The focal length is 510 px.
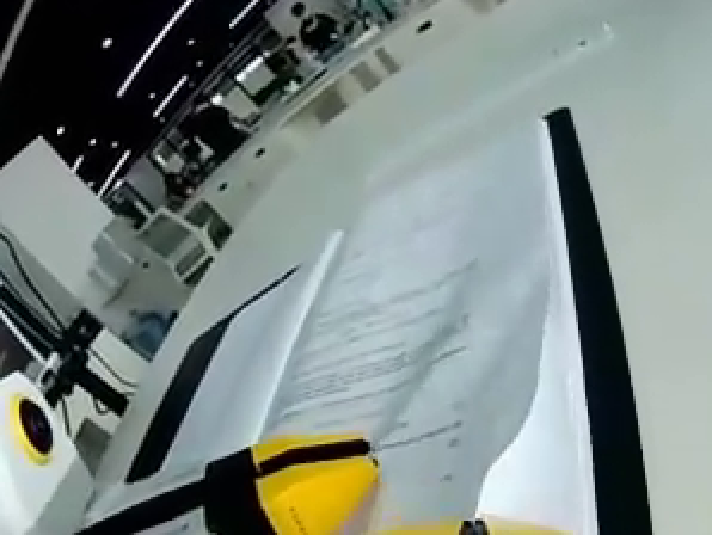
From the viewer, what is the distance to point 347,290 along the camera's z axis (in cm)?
32.0

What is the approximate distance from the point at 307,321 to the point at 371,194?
0.19m

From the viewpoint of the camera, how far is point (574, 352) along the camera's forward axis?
16.0 cm

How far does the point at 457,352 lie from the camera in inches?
7.88

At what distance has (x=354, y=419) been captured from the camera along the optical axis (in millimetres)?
218

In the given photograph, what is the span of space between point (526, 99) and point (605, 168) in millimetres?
177

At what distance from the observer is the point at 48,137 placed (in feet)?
15.12

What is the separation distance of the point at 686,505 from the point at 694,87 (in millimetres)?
236

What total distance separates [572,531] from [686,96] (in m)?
0.24

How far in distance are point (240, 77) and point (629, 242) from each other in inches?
237.61

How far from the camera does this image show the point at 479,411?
0.17 meters

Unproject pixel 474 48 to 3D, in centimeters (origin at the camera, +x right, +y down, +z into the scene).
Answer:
(16.3, -33.0, 68.9)

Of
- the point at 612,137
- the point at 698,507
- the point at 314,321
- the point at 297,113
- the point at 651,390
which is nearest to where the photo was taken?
the point at 698,507

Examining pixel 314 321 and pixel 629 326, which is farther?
pixel 314 321

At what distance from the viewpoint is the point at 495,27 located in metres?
0.72

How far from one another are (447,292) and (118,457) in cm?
50.2

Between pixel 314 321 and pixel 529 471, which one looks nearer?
pixel 529 471

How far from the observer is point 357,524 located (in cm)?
16.8

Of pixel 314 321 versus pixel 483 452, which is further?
pixel 314 321

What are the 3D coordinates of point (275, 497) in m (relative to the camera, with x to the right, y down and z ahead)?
(-0.030, 0.078, 0.160)

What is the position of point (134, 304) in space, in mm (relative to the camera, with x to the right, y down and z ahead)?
(-1864, 274, 3929)

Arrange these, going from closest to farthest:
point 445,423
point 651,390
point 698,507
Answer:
point 698,507
point 651,390
point 445,423

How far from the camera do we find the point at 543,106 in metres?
0.35
